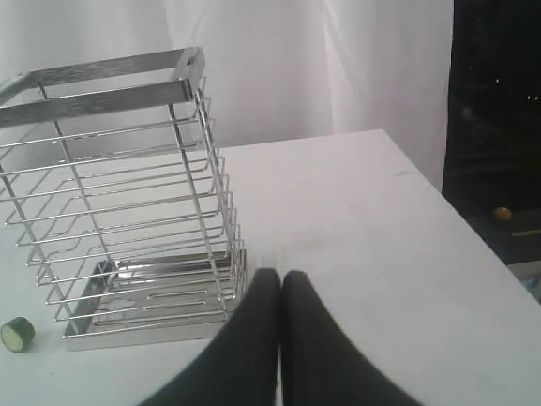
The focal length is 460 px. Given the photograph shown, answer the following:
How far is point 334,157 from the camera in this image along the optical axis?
65.3cm

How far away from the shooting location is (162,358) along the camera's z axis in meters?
0.377

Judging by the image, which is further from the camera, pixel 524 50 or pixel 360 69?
pixel 524 50

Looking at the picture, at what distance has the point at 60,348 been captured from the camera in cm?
40.0

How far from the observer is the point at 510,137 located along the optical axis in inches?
51.96

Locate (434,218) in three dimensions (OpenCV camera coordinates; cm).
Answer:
(17.6, 1.7, 49.6)

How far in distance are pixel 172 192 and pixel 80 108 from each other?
311 millimetres

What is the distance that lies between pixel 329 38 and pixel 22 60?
456 millimetres

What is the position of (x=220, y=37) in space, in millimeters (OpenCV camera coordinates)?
(-74, -245, 680)

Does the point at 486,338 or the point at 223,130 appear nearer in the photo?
the point at 486,338

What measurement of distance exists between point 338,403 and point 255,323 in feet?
0.097

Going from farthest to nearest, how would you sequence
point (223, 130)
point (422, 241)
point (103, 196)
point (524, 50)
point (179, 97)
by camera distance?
point (524, 50), point (223, 130), point (103, 196), point (422, 241), point (179, 97)

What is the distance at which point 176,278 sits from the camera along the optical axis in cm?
46.4

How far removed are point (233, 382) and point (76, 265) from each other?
0.476m

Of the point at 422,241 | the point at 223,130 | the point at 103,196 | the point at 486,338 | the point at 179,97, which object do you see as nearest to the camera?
the point at 179,97

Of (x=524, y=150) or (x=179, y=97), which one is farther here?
(x=524, y=150)

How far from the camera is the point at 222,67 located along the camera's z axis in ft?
2.321

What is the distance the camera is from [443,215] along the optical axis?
0.500m

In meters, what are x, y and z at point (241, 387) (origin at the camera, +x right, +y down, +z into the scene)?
(-0.004, 0.027, 0.070)

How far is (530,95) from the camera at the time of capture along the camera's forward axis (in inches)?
49.56

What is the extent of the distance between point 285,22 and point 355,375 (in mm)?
670

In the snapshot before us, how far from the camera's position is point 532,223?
1.179 meters

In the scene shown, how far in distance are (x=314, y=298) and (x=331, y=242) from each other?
1.264ft
